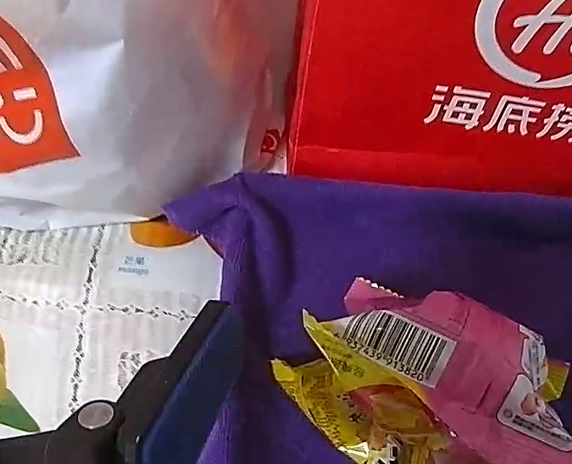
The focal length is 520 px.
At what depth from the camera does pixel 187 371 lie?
94 millimetres

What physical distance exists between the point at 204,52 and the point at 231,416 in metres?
0.158

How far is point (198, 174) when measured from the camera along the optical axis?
275 millimetres

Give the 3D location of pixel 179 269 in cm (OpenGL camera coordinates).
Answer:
(-6.0, -2.1, -28.7)

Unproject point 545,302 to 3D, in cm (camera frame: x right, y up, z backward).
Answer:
(15.3, -4.6, -28.5)

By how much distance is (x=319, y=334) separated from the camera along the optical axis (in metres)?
0.171

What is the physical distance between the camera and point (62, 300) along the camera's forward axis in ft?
0.881

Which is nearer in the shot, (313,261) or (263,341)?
(263,341)

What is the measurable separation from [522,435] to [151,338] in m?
0.186

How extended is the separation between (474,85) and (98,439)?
0.226 meters

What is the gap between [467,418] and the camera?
0.148 metres

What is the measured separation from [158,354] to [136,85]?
0.132 m

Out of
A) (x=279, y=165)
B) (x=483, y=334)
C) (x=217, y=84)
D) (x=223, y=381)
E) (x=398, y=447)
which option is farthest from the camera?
(x=279, y=165)

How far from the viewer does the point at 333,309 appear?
27.7cm

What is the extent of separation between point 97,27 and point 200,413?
0.140m

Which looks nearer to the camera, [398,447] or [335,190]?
[398,447]

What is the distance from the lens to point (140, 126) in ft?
0.734

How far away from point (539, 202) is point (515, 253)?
0.036 m

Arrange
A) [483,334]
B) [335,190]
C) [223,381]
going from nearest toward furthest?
1. [223,381]
2. [483,334]
3. [335,190]

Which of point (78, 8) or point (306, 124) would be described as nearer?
point (78, 8)

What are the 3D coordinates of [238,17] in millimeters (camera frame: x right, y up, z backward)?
(-28, 108, -252)

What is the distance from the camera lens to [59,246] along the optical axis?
0.287m

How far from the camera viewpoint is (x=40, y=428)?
0.229 metres
